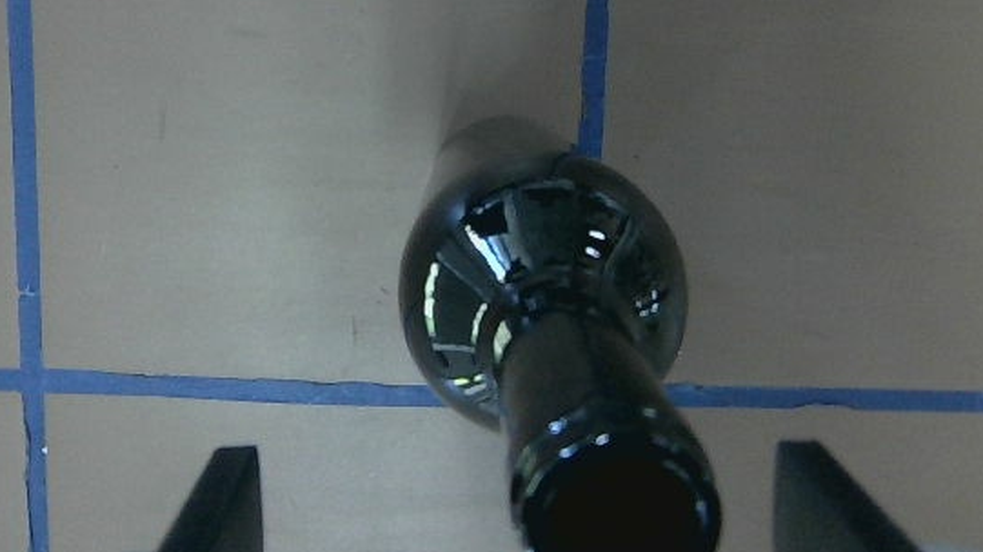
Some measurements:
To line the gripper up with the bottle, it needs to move 0.8 cm right.
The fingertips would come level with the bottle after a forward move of 1.6 cm.
